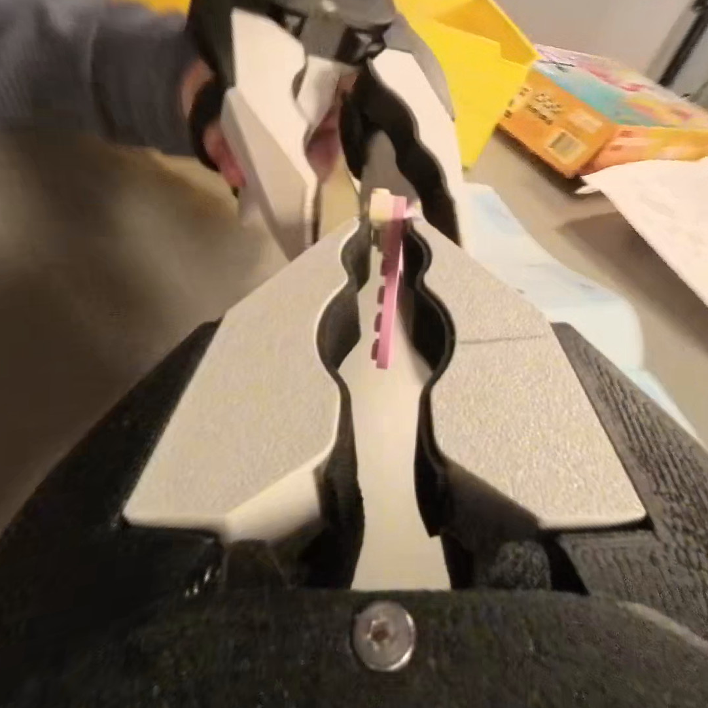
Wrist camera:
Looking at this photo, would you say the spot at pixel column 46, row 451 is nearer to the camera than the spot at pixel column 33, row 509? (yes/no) no
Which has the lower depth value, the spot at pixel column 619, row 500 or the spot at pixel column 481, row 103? the spot at pixel column 619, row 500
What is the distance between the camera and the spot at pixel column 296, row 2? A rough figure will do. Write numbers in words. eighteen centimetres
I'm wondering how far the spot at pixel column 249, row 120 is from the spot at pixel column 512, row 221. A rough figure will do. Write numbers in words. twenty-seven centimetres
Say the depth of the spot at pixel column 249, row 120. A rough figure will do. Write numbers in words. fifteen centimetres
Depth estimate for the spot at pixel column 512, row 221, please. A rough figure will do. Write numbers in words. thirty-seven centimetres
